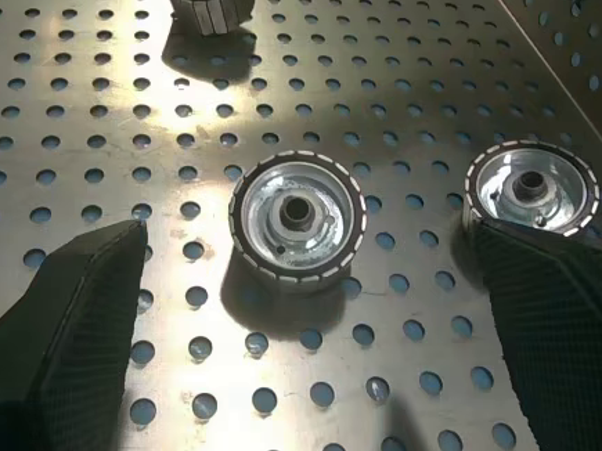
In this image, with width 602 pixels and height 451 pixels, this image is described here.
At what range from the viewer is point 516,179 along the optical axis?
16.9cm

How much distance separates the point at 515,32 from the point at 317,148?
0.133 metres

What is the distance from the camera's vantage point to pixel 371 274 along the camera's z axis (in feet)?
0.542

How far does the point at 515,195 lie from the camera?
17.0cm

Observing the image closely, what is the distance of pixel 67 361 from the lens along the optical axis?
6.4 cm

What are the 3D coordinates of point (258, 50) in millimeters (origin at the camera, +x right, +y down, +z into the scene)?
(-18, -73, 220)

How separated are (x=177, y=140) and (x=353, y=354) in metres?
0.092

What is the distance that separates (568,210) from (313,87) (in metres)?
0.099

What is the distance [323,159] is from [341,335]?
0.049 m

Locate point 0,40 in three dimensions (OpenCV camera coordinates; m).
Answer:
(-0.117, -0.072, 0.195)

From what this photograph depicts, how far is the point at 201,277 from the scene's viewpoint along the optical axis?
0.511 feet

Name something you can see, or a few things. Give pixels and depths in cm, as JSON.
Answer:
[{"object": "roller", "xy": [298, 222], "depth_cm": 14.4}]

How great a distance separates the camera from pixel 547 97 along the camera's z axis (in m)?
0.232

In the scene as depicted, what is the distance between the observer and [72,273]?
75mm

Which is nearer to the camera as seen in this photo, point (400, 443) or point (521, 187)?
point (400, 443)

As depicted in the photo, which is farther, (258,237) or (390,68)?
(390,68)

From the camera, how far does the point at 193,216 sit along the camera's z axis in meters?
0.167

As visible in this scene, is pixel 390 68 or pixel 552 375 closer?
pixel 552 375
